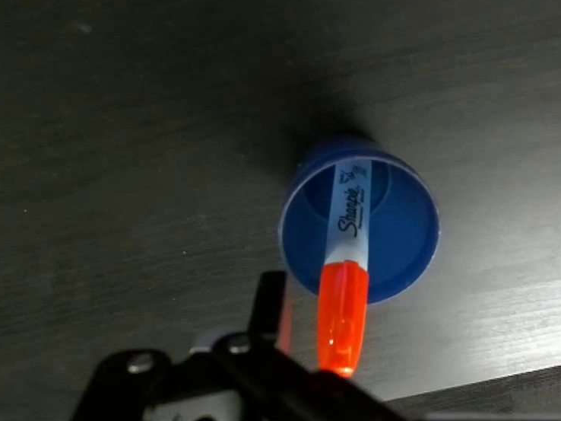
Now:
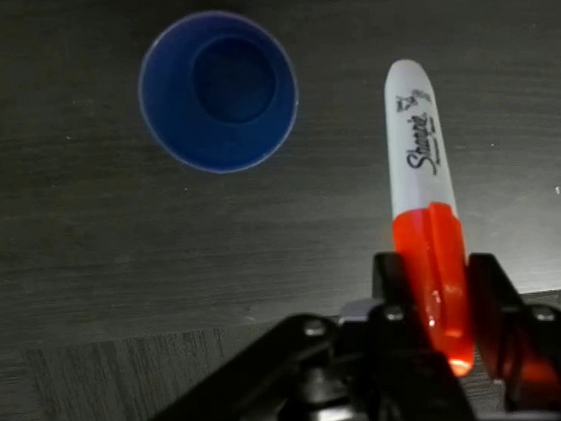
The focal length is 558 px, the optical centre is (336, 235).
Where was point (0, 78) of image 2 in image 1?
[114, 205]
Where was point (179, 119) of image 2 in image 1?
[305, 238]
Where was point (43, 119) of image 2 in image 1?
[159, 238]
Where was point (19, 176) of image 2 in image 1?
[139, 293]
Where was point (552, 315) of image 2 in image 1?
on the gripper
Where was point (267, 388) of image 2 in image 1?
on the gripper
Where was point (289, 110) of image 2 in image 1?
[427, 232]
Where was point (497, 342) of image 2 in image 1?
on the gripper
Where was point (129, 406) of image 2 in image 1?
out of view
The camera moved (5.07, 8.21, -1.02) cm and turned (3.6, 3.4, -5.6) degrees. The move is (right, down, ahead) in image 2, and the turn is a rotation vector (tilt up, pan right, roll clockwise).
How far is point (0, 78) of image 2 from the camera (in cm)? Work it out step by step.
Same point in image 1: (114, 205)
Lens distortion: small
Without the rotation = (114, 205) rotated by (-3.6, -3.4, 5.6) degrees = (78, 216)
Disparity in y = 216 - 78 = 138 px
Pixels from centre = 216 - 235 = -19 px
Depth = (focal length · move down - pixels from centre · move ahead) / disparity = (558 · 8.21 - (-19) · (-1.02)) / 138 = (4581.18 - 19.38) / 138 = 4561.8 / 138 = 33.1 cm
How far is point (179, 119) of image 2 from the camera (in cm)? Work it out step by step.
Same point in image 1: (305, 238)
Lens distortion: small
Without the rotation = (305, 238) rotated by (-3.6, -3.4, 5.6) degrees = (270, 268)
Disparity in y = 268 - 119 = 149 px
Pixels from centre = 268 - 235 = 33 px
Depth = (focal length · move down - pixels from centre · move ahead) / disparity = (558 · 8.21 - 33 · (-1.02)) / 149 = (4581.18 - (-33.66)) / 149 = 4614.84 / 149 = 31.0 cm
